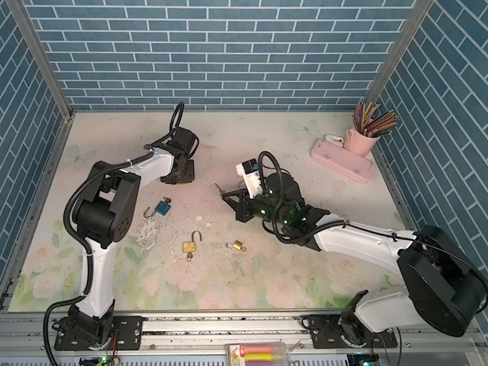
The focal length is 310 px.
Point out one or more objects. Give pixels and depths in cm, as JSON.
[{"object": "large brass padlock", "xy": [188, 246], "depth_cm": 89.0}, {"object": "pink pencil cup", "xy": [363, 146], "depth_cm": 105.9}, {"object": "small brass padlock", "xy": [238, 245], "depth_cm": 89.2}, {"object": "coloured pencils bunch", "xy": [368, 118], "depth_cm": 105.2}, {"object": "aluminium rail frame", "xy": [173, 351], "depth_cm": 73.4}, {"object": "pink pencil case", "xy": [335, 156], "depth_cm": 108.0}]
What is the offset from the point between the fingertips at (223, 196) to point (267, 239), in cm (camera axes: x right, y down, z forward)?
13.1, 13.7, 6.4
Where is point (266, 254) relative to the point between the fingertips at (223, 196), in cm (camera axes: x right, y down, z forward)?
12.3, 17.0, 3.6
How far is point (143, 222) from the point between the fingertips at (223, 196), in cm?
27.3
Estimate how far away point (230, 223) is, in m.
0.940
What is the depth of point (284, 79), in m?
1.156
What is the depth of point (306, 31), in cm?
101.0
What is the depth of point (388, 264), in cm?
50.1
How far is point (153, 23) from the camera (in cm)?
98.3
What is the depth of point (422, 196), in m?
0.953
